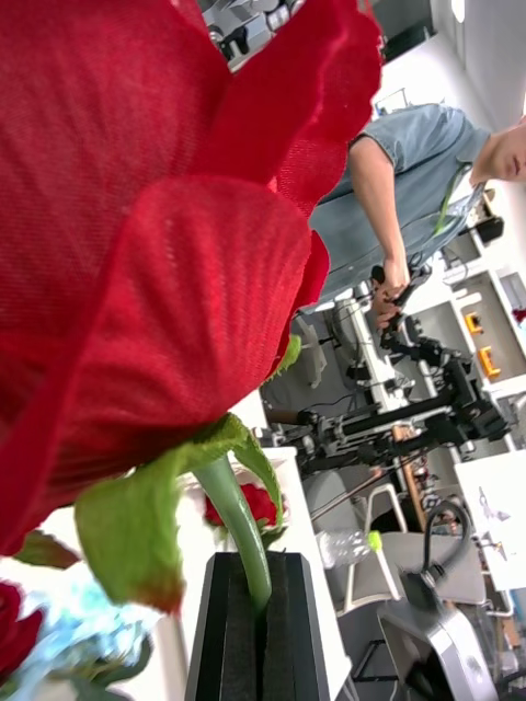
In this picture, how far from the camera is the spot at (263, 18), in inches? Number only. 86.3
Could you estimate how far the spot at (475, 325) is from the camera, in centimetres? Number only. 486.4
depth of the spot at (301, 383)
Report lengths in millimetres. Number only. 3596
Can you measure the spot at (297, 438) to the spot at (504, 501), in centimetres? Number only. 194.0
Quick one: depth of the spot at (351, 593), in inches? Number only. 67.1
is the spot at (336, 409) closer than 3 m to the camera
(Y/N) N
